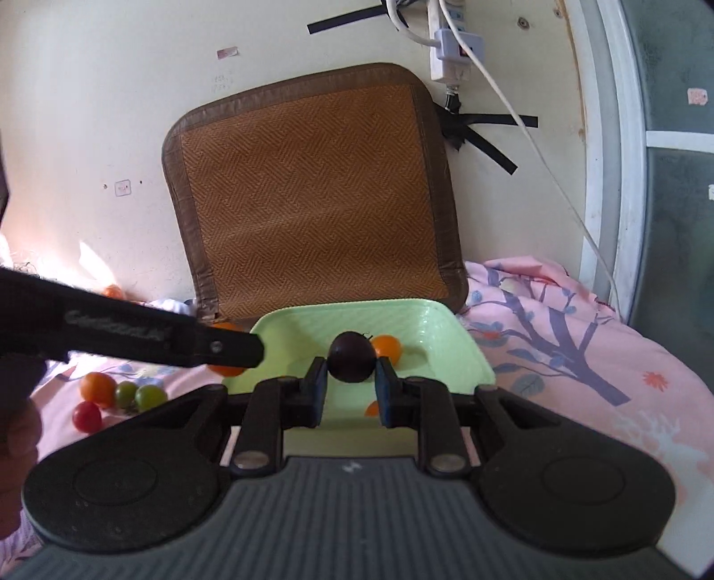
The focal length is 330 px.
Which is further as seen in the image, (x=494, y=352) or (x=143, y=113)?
(x=143, y=113)

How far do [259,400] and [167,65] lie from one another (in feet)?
1.70

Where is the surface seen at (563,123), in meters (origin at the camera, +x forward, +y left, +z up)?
(0.402, -0.341, 0.260)

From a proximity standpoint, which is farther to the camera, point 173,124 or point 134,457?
point 173,124

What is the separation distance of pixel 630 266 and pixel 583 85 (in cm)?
30.0

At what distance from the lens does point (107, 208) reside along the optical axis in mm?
429

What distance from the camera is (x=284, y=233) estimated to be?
0.43m

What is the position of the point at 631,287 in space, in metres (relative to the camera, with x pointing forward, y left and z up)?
(0.361, -0.418, -0.001)

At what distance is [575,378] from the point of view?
238mm

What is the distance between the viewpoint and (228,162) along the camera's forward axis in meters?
0.41

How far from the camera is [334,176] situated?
0.41 m

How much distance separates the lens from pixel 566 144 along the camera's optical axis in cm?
41.3

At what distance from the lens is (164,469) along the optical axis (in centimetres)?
4.9

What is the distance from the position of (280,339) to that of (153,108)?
15.57 inches

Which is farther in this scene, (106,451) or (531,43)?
(531,43)

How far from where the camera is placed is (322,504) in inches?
1.80

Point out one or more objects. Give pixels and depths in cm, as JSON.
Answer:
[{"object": "dark purple tomato", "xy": [351, 362], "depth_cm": 13.3}, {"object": "pink floral cloth", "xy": [580, 357], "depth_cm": 26.7}]

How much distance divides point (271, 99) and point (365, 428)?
39.9cm
